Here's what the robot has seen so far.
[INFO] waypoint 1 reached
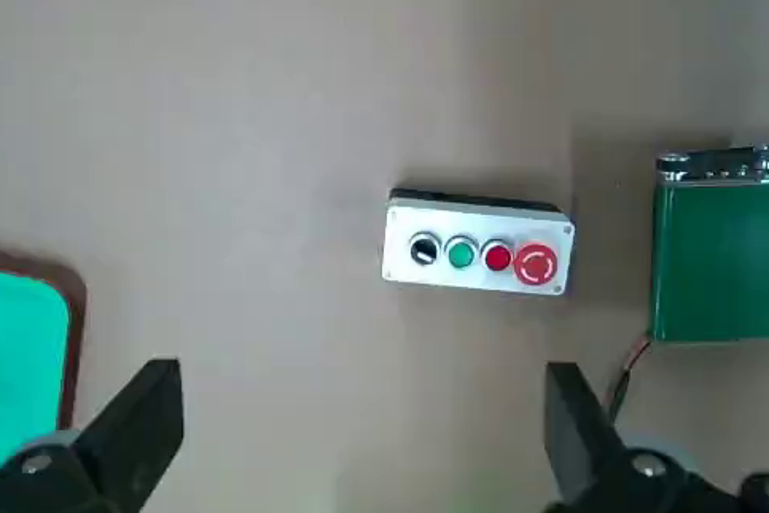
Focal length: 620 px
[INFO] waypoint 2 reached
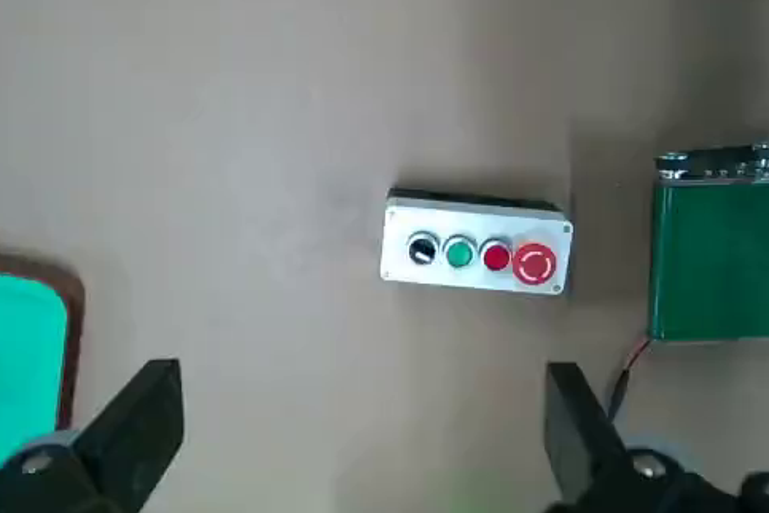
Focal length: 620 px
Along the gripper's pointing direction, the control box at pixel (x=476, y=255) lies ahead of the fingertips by 39.3 centimetres.
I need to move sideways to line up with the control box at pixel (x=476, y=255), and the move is 7.0 centimetres to the right.
